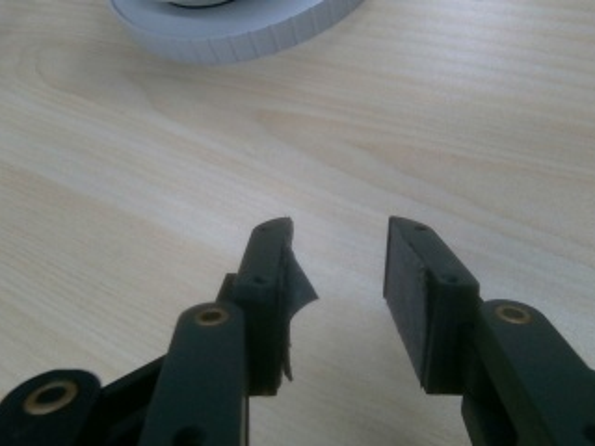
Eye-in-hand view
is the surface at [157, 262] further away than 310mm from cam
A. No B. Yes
A
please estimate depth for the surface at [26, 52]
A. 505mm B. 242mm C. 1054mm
B
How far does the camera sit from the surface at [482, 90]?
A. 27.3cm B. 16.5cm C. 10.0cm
B
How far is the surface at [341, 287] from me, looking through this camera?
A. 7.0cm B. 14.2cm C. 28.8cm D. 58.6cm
B
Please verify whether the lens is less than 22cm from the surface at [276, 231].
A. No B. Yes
B
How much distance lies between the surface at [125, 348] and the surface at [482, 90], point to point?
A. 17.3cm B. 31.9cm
A
